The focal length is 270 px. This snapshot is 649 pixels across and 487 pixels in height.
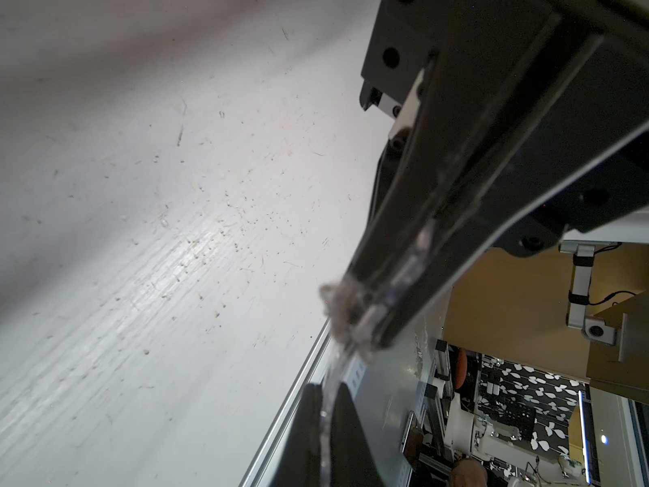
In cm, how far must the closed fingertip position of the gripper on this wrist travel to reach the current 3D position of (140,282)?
10.8

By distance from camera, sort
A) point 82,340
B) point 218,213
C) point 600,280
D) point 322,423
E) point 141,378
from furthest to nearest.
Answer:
point 600,280 → point 218,213 → point 141,378 → point 82,340 → point 322,423

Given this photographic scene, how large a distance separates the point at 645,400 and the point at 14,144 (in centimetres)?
80.5

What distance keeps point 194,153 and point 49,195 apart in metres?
0.066

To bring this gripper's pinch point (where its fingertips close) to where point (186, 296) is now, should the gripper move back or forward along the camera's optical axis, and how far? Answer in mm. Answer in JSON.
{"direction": "forward", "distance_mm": 64}

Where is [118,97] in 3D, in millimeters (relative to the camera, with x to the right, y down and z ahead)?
(-95, -63, 126)

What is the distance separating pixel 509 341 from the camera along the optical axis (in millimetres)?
951

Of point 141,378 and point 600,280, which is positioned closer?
point 141,378

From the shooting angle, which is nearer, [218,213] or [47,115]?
[47,115]

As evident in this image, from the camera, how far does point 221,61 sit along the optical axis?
0.167 m

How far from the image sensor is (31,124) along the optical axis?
10.4cm

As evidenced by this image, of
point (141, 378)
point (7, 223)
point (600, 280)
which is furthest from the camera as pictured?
point (600, 280)

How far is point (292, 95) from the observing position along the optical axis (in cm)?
22.0

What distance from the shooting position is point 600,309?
2.101 feet

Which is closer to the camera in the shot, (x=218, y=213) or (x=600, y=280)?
(x=218, y=213)

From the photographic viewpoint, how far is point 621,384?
54.3 centimetres

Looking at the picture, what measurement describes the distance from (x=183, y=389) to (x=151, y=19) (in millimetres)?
187

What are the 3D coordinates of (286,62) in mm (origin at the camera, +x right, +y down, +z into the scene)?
(-29, -133, 212)

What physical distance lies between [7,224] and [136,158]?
0.171 ft

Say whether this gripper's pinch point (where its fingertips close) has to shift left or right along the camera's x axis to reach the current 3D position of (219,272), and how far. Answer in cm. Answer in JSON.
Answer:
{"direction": "left", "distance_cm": 6.8}

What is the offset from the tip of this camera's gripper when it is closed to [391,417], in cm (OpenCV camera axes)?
(11.3, 22.9, 37.4)

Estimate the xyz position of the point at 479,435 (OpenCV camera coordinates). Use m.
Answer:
(0.471, 0.546, 0.835)

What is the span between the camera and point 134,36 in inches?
5.08

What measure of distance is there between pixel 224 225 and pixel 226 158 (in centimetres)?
4.1

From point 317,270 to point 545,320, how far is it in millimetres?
974

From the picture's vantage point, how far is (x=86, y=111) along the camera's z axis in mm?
117

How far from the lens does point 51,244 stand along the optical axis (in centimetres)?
11.2
